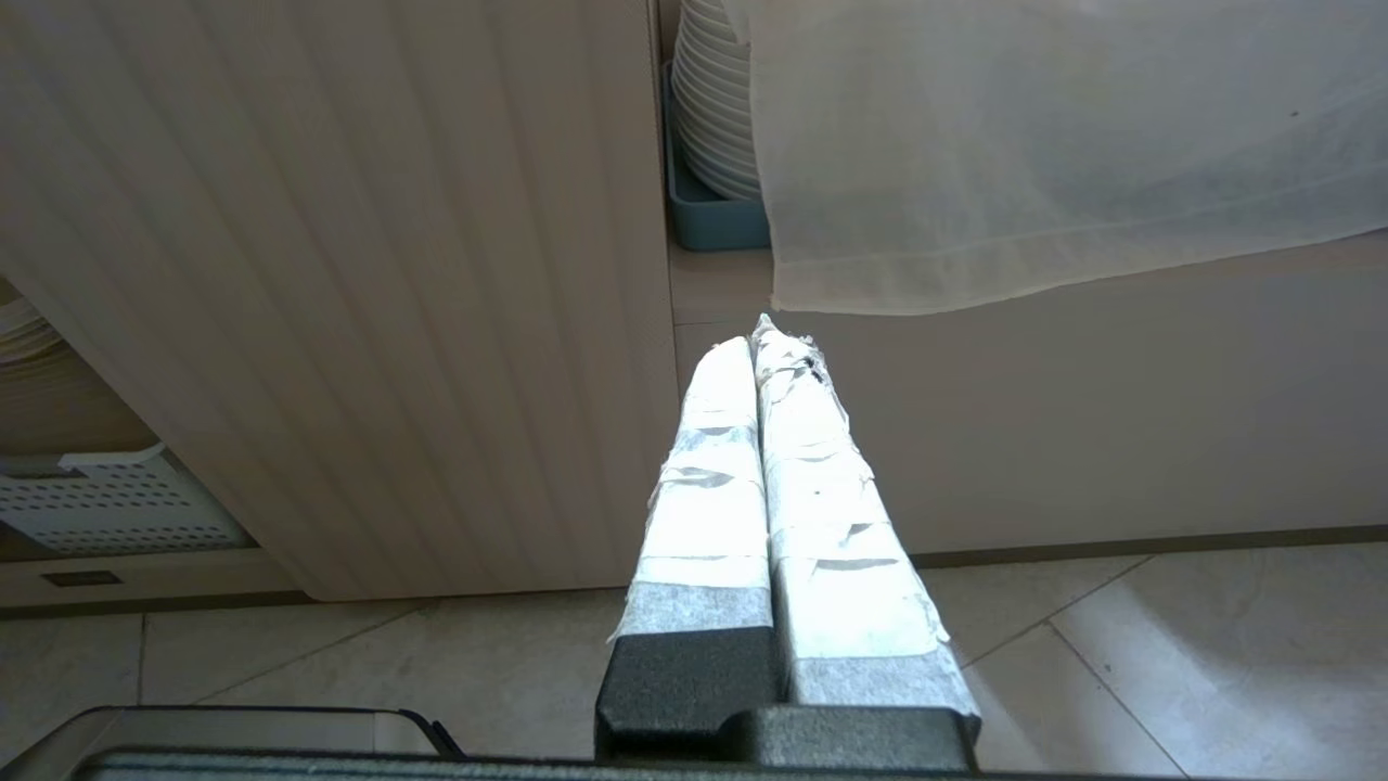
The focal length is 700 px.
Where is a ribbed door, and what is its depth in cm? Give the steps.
Location: (326, 270)
Opposite edges: (33, 299), (669, 299)
Span in pixels = 669 − 33 = 636 px
Physical span ≈ 39.7 cm
Depth = focal length × physical span ÷ span in pixels = 700 × 39.7 ÷ 636 = 43.7 cm
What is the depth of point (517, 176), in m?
0.383
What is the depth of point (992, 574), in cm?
76.6
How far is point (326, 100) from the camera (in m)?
0.348
